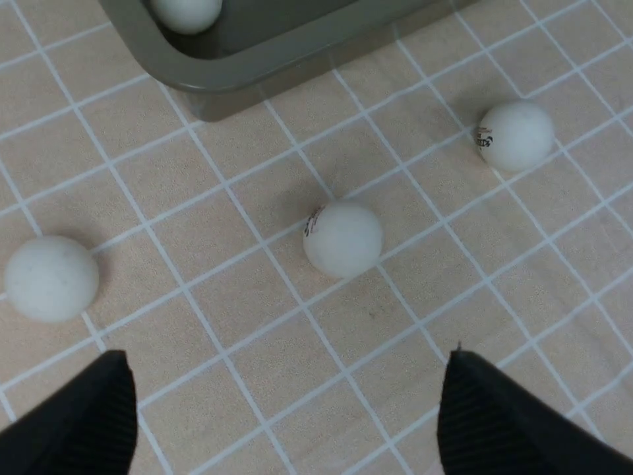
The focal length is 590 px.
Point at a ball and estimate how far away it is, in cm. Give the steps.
Pixel: (53, 268)
Opposite edges: (51, 235), (51, 322)
Size in pixels = 322 − 235 = 87 px
Actual size ≈ 3.8 cm
Depth = focal length × actual size / size in pixels = 590 × 3.8 / 87 = 25.8 cm
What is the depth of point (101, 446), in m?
0.096
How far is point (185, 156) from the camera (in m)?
0.325
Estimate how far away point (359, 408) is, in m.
0.293
